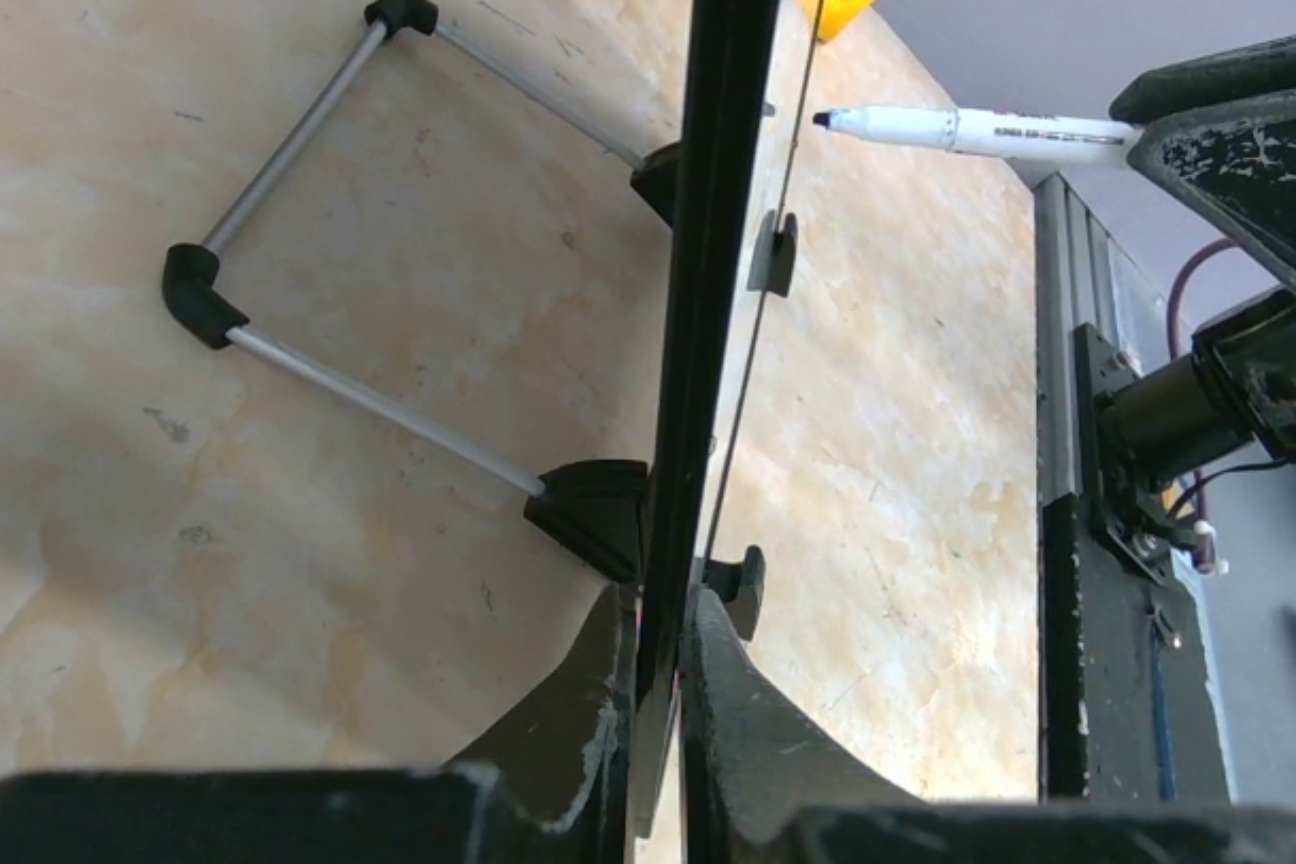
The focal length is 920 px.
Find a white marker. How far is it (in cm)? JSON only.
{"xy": [973, 130], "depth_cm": 21.2}
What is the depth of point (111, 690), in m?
0.17
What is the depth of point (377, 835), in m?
0.03
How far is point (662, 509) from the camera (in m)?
0.10
